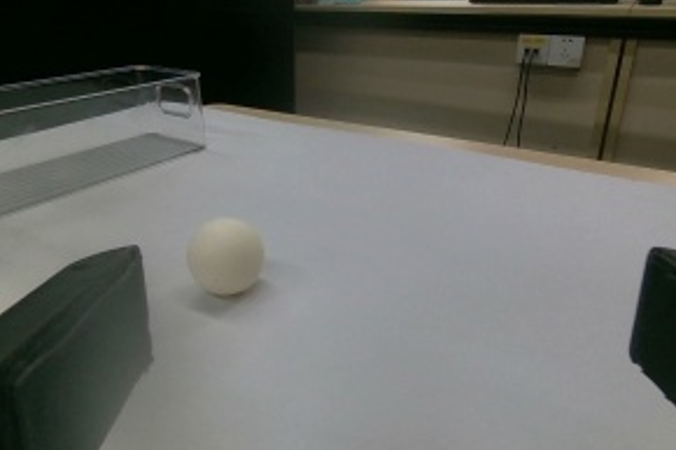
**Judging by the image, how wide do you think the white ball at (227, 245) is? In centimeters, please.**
approx. 3.7cm

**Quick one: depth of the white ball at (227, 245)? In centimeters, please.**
approx. 24.9cm

